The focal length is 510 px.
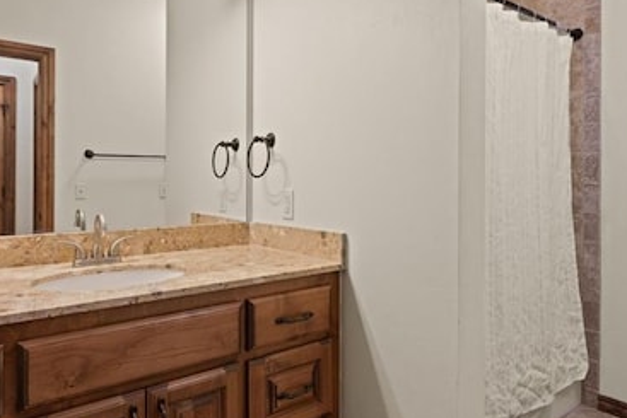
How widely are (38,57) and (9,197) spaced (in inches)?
18.6

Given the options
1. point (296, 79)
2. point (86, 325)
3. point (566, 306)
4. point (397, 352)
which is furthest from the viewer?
point (566, 306)

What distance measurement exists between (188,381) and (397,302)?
0.61 metres

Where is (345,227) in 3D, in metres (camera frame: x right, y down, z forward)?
(0.11, 0.06, 1.63)

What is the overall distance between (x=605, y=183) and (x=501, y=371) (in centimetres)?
117

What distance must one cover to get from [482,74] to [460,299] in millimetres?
596

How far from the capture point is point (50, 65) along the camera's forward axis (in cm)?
173

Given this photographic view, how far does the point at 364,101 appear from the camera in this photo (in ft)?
5.09

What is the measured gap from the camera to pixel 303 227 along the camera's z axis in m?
1.79

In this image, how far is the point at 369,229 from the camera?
5.06 ft

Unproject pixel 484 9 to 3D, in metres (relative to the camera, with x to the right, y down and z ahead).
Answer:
(0.45, -0.52, 1.35)

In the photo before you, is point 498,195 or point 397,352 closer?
point 397,352

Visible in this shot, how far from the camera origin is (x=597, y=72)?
8.07 ft

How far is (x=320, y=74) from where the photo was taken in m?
1.72

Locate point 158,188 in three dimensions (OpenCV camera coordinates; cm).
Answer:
(-58, -7, 192)

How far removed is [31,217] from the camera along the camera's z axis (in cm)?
166

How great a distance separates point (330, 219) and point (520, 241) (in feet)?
2.72

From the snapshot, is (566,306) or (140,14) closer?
(140,14)

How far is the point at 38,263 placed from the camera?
164 centimetres

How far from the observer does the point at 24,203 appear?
1.66 m

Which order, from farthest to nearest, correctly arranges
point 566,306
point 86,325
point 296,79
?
point 566,306 > point 296,79 > point 86,325

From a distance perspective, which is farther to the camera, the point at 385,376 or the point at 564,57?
the point at 564,57

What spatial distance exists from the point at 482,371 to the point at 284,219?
874mm
